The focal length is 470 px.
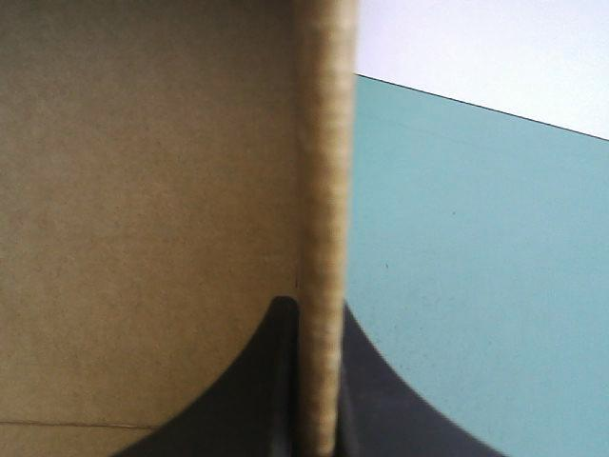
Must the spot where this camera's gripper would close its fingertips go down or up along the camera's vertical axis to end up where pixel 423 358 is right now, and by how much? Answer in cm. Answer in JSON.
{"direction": "down", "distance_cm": 9.7}

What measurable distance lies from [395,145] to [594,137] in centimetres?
21.0

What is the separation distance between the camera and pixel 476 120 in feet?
1.686

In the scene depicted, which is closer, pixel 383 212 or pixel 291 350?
pixel 291 350

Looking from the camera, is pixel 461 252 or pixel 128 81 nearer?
pixel 128 81

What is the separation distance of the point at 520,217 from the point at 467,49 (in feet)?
0.658

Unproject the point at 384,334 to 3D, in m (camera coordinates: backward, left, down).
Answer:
(-0.410, -0.071, 0.112)

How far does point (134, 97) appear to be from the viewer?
0.496 ft

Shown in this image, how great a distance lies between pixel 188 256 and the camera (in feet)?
0.537

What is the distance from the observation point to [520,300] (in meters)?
0.423

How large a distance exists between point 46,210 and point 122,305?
0.041m

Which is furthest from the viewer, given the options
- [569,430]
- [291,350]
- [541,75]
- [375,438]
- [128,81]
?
[541,75]

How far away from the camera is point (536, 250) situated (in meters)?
0.444

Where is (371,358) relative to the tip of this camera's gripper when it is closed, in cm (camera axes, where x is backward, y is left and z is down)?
(3.3, -1.2, -0.3)

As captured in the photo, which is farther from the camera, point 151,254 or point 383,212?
point 383,212

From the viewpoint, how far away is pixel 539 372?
0.394 m

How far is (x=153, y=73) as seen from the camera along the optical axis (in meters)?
0.149

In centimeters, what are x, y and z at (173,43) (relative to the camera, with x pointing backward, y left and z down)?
(-14.7, 4.0, -5.1)

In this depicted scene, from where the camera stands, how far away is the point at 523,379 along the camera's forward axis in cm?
39.2

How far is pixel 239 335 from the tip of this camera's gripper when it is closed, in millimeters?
55

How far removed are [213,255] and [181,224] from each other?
0.015 metres

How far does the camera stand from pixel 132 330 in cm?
17.1

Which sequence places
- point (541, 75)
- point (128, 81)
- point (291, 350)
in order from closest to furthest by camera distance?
point (291, 350) → point (128, 81) → point (541, 75)

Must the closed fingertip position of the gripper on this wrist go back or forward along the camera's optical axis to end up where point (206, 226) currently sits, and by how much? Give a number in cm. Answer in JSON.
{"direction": "forward", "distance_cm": 3.8}

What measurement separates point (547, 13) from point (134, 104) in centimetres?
50.5

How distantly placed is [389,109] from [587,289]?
26.0 centimetres

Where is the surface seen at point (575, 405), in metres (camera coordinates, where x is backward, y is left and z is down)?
(-0.382, -0.219, 0.160)
